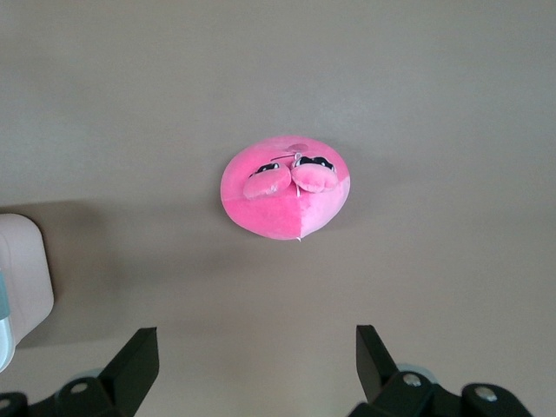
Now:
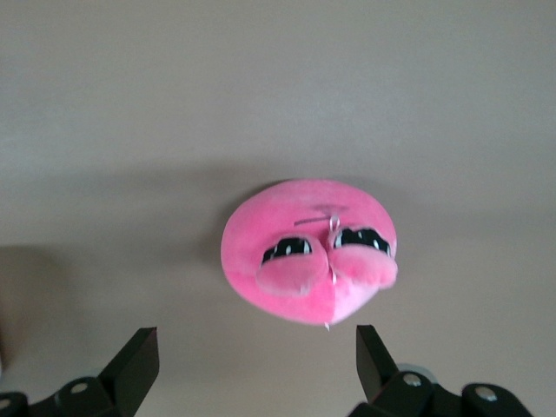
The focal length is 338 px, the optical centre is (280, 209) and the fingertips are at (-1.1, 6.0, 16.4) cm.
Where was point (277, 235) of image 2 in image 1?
[258, 166]
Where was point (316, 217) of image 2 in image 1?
[286, 155]
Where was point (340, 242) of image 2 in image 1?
[299, 163]
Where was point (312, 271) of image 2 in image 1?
[278, 177]
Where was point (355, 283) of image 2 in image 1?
[310, 190]
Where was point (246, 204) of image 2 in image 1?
[238, 155]
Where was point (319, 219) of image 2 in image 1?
[288, 156]
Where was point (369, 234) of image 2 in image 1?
[319, 159]
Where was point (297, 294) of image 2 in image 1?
[269, 191]
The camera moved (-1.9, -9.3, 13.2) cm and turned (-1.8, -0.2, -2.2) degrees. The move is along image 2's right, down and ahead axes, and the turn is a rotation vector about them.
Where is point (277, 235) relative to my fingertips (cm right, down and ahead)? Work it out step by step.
Match in image 1: (258, 166)
Lens distortion: small
Without the rotation = (258, 166) rotated by (1.8, 0.2, 2.2) degrees = (261, 154)
Parallax in y = 154 − 235 = -81 px
Pixels from centre = 154 − 209 = -55 px
Depth = (focal length × move down − pixels from centre × move ahead) ÷ parallax = (338 × (-9.3) − (-55) × 13.2) ÷ (-81) = (-3143.4 − (-726)) ÷ (-81) = -2417.4 ÷ (-81) = 29.8 cm
Right of the camera = (x − centre x) × depth ÷ focal length = (277 − 280) × 29.8 ÷ 338 = -0.3 cm
Down from the camera = (y − centre y) × depth ÷ focal length = (235 − 209) × 29.8 ÷ 338 = 2.3 cm
From the fingertips = (right, down, depth) − fingertips = (-0.3, 2.3, 29.8) − (-1.1, 6.0, 16.4) = (0.8, -3.7, 13.4) cm
Would closing now pinch that exact spot? no
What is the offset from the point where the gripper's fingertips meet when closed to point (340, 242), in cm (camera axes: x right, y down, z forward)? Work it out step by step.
Match in image 1: (299, 163)
Lens distortion: small
Without the rotation = (299, 163) rotated by (1.8, 0.2, 2.2) degrees = (302, 153)
Parallax in y = 153 − 242 = -89 px
Pixels from centre = 153 − 209 = -56 px
Depth = (focal length × move down − pixels from centre × move ahead) ÷ parallax = (338 × (-9.3) − (-56) × 13.2) ÷ (-89) = (-3143.4 − (-739.2)) ÷ (-89) = -2404.2 ÷ (-89) = 27.0 cm
Right of the camera = (x − centre x) × depth ÷ focal length = (340 − 280) × 27.0 ÷ 338 = 4.8 cm
Down from the camera = (y − centre y) × depth ÷ focal length = (242 − 209) × 27.0 ÷ 338 = 2.6 cm
From the fingertips = (right, down, depth) − fingertips = (4.8, 2.6, 27.0) − (-1.1, 6.0, 16.4) = (5.9, -3.4, 10.6) cm
Would closing now pinch that exact spot? no
